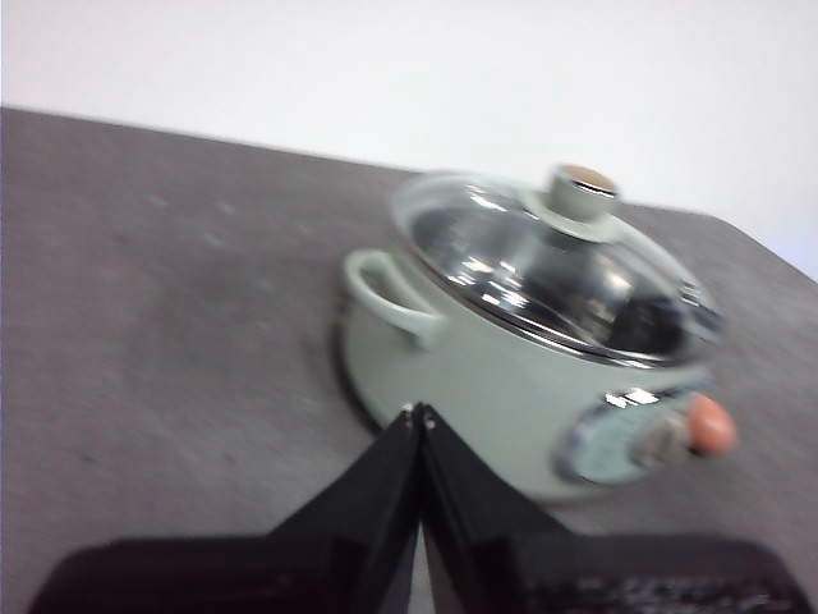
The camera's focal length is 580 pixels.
(1) Measure how far the pot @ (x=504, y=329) is from the gripper's fingertips. Reply in plain English.
Solution: Close to 7.1 inches.
